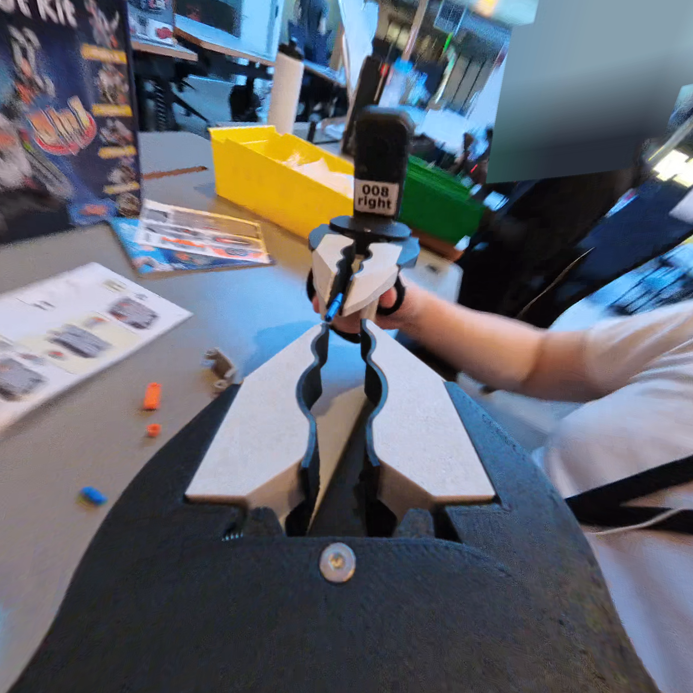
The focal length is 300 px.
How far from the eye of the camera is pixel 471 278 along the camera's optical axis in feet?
3.585

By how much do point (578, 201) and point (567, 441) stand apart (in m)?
0.798

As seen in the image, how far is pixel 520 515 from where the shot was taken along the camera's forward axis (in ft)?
0.196

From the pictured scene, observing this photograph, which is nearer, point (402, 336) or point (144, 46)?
point (402, 336)

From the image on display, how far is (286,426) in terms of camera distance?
0.080 meters

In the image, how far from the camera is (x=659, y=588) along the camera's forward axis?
18.0cm

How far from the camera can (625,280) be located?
3618 mm

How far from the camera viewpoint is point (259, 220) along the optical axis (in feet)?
1.817

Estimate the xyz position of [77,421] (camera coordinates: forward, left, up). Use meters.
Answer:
(0.227, 0.203, -0.056)

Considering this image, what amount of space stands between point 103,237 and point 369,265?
14.83 inches

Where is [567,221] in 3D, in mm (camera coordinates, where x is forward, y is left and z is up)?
(833, -603, 341)

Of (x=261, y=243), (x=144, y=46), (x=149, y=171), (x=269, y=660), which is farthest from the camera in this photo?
(x=144, y=46)

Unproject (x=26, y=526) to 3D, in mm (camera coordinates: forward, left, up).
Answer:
(179, 191, -107)

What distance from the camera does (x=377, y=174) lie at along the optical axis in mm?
262

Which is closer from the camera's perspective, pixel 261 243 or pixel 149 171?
pixel 261 243

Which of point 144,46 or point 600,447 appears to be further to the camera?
point 144,46

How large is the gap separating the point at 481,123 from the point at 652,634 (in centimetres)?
393.7

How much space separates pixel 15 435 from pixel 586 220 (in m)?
1.148

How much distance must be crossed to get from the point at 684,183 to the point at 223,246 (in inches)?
252.42

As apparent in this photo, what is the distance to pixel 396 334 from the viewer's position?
43.4 cm

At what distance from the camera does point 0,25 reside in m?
0.242

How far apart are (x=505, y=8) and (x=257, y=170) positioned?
7055 millimetres

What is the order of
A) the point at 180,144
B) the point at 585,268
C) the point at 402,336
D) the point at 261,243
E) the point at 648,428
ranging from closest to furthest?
the point at 648,428
the point at 402,336
the point at 261,243
the point at 180,144
the point at 585,268
